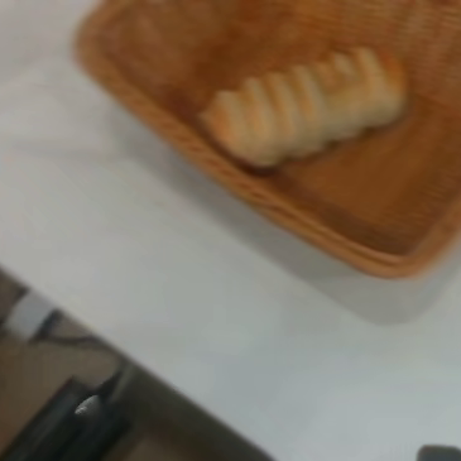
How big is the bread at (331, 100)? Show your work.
Actual size ~ 14.2 cm
Edges: (212, 136), (406, 78)
Size in the image = sqrt((406 - 212)**2 + (136 - 78)**2) = 202 px
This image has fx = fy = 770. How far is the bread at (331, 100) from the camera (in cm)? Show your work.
Distance = focal length * actual size / size in the image = 770 * 14.2 / 202 = 54.1 cm
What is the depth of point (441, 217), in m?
0.539
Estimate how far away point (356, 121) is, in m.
0.542
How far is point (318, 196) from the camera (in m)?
0.555
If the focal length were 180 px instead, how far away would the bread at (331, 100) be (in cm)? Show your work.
Distance = focal length * actual size / size in the image = 180 * 14.2 / 202 = 12.7 cm
